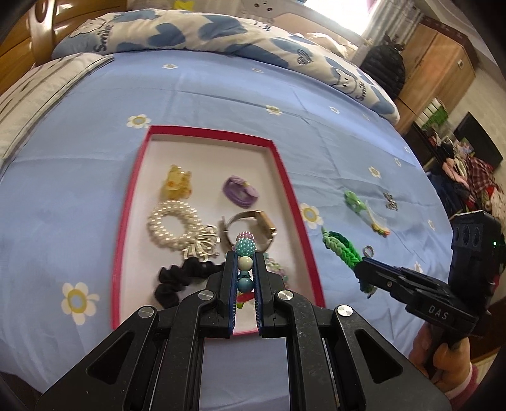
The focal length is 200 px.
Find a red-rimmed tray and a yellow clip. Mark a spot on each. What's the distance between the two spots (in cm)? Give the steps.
Red-rimmed tray: pixel (284, 178), depth ≈ 29.2 cm
Yellow clip: pixel (176, 187), depth ≈ 22.3 cm
Difference across the image ≈ 14.3 cm
Depth difference = 29.2 − 22.3 = 6.9 cm
Straight-line distance = √(difference across the image² + depth difference²) = √(14.3² + 6.9²) = 15.9 cm
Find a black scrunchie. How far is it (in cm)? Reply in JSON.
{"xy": [177, 281], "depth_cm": 16.6}
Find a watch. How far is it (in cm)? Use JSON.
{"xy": [250, 226], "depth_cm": 25.0}
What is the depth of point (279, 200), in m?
0.291
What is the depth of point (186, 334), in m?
0.055
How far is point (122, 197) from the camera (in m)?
0.214
